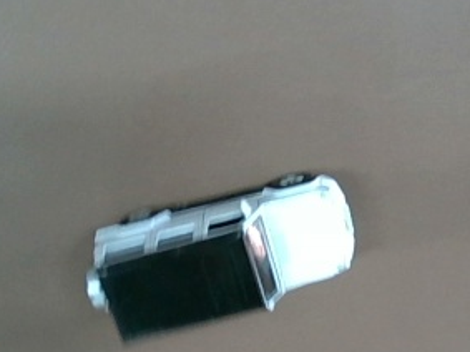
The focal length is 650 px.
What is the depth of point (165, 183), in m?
0.330
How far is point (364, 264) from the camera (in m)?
0.355
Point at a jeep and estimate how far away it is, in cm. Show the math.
Location: (228, 259)
Opposite edges: (87, 292), (353, 224)
Span in the image = √((353 − 87)² + (292 − 224)²) = 275 px
Real span ≈ 13.3 cm
Depth = focal length × real span / span in the image = 650 × 13.3 / 275 = 31.4 cm
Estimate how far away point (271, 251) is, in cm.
31.0
